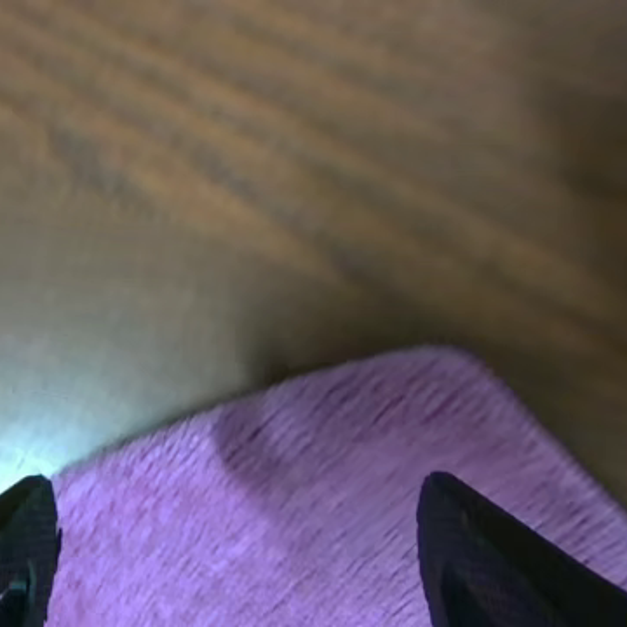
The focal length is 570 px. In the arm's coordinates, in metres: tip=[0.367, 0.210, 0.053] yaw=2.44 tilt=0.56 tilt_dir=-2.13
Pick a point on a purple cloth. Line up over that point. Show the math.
Purple cloth: pixel (241, 521)
Where the gripper would land: (251, 466)
Offset right in the picture ≈ -0.003 m
Offset up in the picture ≈ -0.015 m
Picture right, in the arm's axes = (cos(yaw), sin(yaw)) = (cos(2.44), sin(2.44)) = (-0.764, 0.645)
Picture up, in the arm's axes = (-sin(yaw), cos(yaw)) = (-0.645, -0.764)
Move = offset right × picture right + offset up × picture up = -0.003 × (-0.764, 0.645) + (-0.015) × (-0.645, -0.764) = (0.012, 0.010) m
Target = tip + move = (0.367, 0.210) + (0.012, 0.010) = (0.379, 0.220) m
Distance to move = √(0.012² + 0.010²) = 0.016 m
Lined up to begin with (within 0.02 m)? 0.016 < 0.02, so yes
